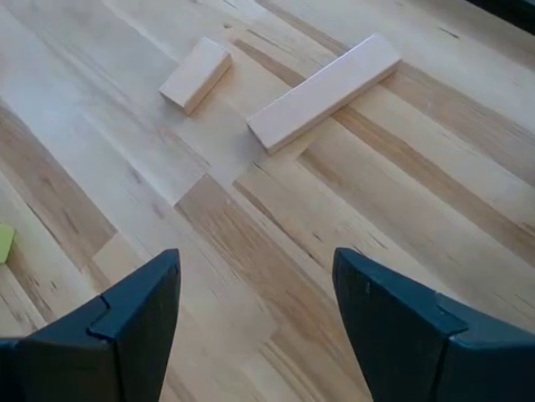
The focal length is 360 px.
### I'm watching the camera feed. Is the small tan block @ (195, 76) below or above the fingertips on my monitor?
above

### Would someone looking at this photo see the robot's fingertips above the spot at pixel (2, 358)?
yes

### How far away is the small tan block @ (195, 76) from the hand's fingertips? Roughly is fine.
about 22 cm

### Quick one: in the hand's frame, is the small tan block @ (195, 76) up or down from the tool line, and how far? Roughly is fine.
5 cm up

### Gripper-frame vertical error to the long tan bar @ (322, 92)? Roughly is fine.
4 cm up

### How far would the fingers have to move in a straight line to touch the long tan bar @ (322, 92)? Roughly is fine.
about 20 cm

